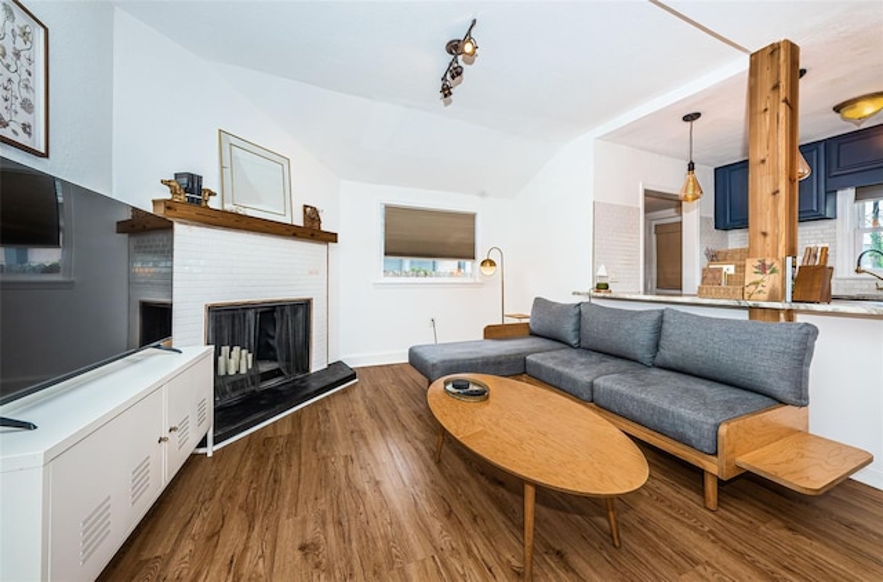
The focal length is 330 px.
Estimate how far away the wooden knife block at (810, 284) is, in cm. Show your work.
Opposite edges: (793, 284), (831, 284)
True span: about 23.0 cm
Span in pixels = 831 - 793 = 38 px
Depth = focal length * true span / span in pixels = 330 * 23.0 / 38 = 199.7 cm
